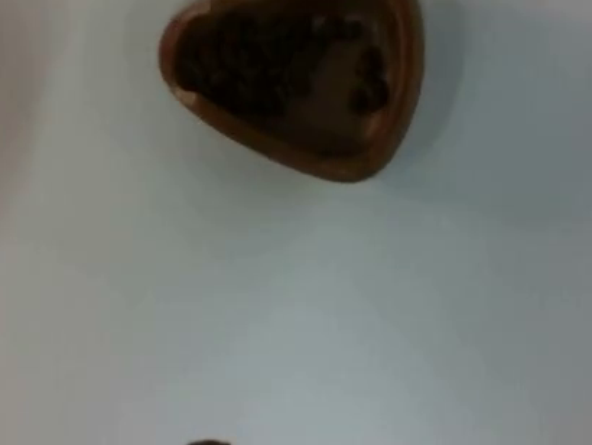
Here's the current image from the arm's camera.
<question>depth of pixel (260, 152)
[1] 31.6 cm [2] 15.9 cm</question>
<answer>1</answer>
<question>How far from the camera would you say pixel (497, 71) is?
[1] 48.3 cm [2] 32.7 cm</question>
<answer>2</answer>
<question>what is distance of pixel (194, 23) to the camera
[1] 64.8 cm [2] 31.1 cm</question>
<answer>2</answer>
